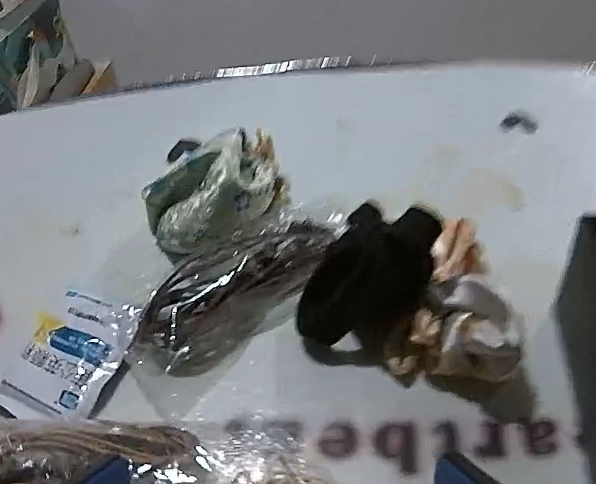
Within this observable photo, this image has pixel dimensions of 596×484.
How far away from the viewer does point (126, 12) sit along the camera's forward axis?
3.569 ft

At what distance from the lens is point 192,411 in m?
0.276

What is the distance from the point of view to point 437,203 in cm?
36.2

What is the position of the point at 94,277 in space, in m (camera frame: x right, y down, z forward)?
(-0.132, 0.021, 0.355)

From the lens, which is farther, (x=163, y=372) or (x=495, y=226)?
(x=495, y=226)

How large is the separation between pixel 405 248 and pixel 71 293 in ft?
0.674

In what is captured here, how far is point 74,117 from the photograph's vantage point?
0.513m

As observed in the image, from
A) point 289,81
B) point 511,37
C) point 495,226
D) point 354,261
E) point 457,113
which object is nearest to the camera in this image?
point 354,261

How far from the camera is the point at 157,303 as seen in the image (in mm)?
303

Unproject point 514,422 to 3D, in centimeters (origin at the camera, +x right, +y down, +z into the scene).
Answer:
(10.4, 8.4, 24.9)

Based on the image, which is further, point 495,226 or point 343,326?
point 495,226

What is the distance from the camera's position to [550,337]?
0.919 feet

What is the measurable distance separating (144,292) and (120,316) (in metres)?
0.028

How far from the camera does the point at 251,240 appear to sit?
1.064 feet

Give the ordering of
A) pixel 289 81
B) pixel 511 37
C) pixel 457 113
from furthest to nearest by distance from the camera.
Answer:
pixel 511 37 > pixel 289 81 > pixel 457 113

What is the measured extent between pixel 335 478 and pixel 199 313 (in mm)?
111

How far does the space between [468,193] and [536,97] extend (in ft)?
0.484

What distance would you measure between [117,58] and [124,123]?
0.772 m

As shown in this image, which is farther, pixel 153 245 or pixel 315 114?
pixel 315 114

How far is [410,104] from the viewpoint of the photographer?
44.9 cm

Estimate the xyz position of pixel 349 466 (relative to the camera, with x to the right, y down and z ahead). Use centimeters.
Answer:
(2.4, 10.2, 24.5)

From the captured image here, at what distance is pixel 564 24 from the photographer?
1.017 metres

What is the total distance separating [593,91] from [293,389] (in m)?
0.374
